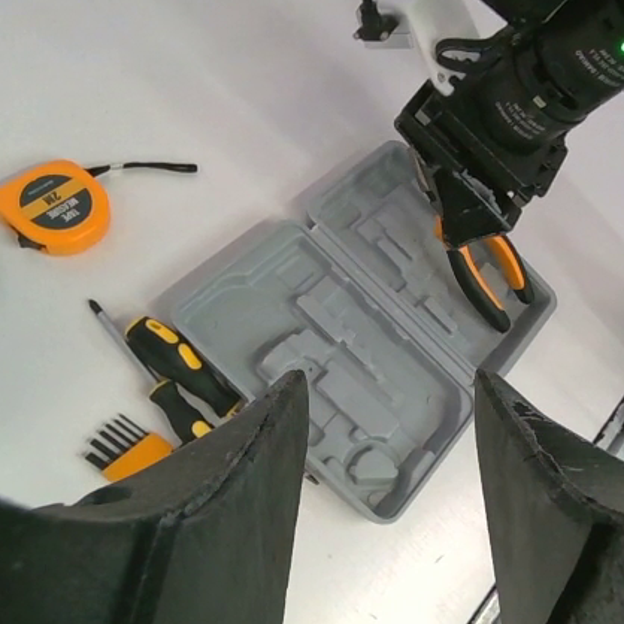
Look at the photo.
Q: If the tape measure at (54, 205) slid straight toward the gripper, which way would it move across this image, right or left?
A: Right
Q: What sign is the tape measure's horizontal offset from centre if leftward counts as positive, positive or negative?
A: Positive
